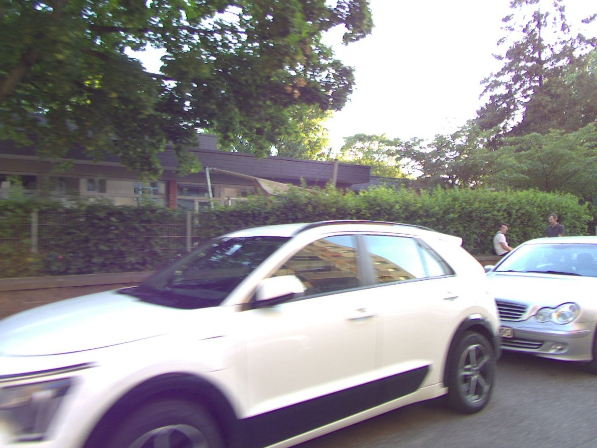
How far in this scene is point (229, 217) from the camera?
326 inches

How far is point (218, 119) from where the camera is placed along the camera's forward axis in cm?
1012

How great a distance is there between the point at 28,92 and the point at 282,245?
7018mm

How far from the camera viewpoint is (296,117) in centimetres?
1038

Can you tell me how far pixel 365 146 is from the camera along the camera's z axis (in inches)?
2135

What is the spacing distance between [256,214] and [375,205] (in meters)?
3.24

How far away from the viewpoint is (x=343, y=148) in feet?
187

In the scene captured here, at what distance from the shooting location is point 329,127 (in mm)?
58798

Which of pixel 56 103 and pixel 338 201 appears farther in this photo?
pixel 338 201

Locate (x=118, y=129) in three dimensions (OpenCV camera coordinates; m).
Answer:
(-3.78, -1.90, 8.62)

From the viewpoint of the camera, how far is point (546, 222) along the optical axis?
12478 mm

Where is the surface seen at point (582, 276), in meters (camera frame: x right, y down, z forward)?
(3.31, 0.58, 5.39)

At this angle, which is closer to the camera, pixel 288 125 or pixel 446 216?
pixel 288 125

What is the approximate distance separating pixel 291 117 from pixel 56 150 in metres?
5.39

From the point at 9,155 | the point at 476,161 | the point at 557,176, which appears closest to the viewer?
the point at 9,155

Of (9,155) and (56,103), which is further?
(9,155)

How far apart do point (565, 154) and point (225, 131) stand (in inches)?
722

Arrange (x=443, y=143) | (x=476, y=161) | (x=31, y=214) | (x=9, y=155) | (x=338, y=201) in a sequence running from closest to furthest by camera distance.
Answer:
(x=31, y=214), (x=338, y=201), (x=9, y=155), (x=476, y=161), (x=443, y=143)

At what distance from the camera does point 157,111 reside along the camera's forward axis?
10.5 metres

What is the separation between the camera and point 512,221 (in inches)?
550

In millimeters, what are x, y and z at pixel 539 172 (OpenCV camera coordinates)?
(11348, -2380, 21556)

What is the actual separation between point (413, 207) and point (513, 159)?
39.5ft

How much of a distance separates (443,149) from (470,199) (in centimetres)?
544
